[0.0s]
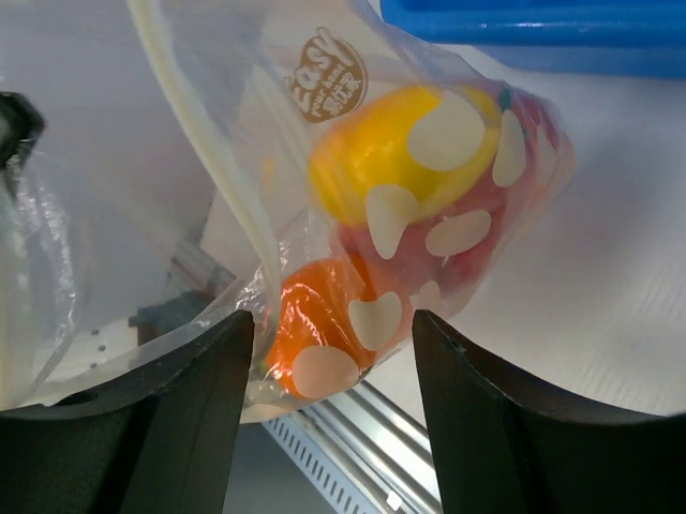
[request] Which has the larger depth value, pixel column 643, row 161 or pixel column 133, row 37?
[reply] pixel column 133, row 37
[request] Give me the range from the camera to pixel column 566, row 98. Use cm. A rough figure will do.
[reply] approximately 31 cm
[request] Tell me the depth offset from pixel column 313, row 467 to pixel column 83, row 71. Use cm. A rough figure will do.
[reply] approximately 12 cm
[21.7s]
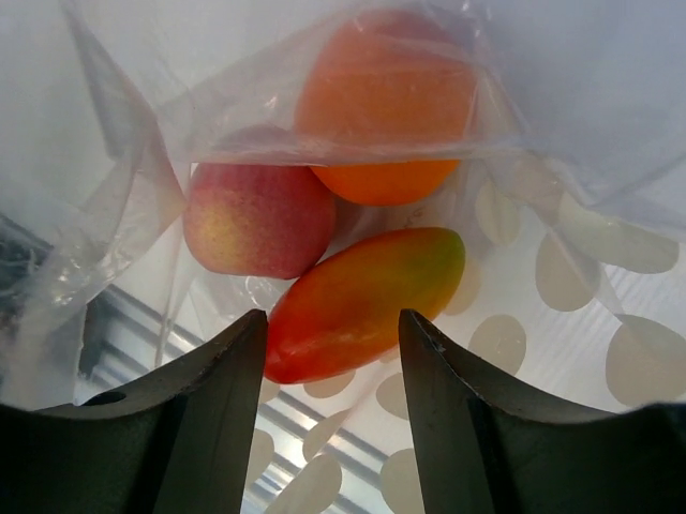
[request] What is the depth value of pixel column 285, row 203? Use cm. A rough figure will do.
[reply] approximately 18 cm
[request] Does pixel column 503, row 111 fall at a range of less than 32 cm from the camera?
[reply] yes
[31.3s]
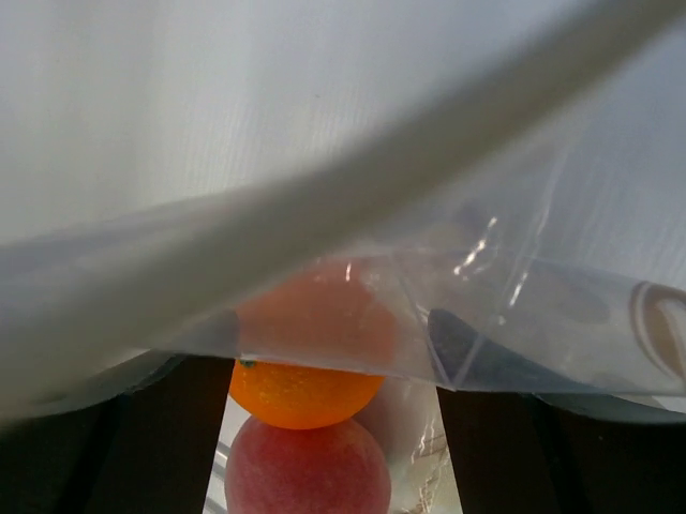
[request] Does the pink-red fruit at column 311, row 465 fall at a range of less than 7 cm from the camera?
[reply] no
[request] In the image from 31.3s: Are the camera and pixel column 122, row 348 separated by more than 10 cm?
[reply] yes
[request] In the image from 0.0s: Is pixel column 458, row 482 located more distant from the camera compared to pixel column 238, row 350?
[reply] no
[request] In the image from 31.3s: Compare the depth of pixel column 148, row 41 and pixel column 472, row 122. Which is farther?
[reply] pixel column 148, row 41
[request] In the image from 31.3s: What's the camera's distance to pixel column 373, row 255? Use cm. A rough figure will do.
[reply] approximately 20 cm
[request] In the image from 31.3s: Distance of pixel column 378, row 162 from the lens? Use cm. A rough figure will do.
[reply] approximately 19 cm
